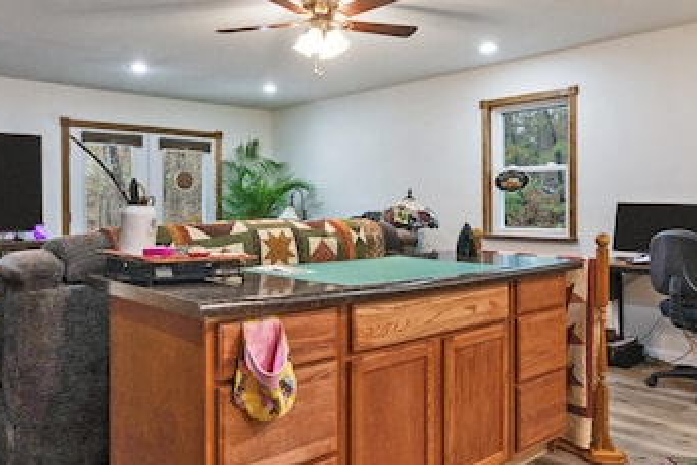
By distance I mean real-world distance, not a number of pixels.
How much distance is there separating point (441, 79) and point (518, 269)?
3.84 metres

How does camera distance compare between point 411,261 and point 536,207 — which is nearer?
point 411,261

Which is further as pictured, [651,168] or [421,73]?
[421,73]

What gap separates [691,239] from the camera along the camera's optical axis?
371 centimetres

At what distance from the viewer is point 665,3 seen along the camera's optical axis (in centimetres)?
390

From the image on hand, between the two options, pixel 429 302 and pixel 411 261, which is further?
pixel 411 261

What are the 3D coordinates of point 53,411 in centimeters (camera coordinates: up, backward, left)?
(-68, -231, 113)

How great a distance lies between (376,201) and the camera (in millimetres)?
6721

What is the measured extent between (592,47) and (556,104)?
545mm

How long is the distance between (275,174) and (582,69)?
4105mm

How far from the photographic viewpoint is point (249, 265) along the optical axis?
276 centimetres

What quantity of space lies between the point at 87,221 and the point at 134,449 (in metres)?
5.12

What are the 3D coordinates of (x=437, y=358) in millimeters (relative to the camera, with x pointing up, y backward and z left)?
(-445, -2186, -313)

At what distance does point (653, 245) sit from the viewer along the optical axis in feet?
12.9

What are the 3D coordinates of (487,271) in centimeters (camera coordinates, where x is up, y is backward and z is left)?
(-15, -240, -54)

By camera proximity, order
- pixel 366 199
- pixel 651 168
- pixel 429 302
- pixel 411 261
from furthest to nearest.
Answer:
1. pixel 366 199
2. pixel 651 168
3. pixel 411 261
4. pixel 429 302

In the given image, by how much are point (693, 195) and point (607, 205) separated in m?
0.63

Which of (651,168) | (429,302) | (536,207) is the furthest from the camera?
(536,207)

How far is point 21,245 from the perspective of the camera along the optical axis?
5.67m

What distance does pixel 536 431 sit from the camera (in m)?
2.72

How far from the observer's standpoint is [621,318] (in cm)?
476

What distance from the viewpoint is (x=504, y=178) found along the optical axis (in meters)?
5.52

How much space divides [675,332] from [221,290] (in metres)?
4.09
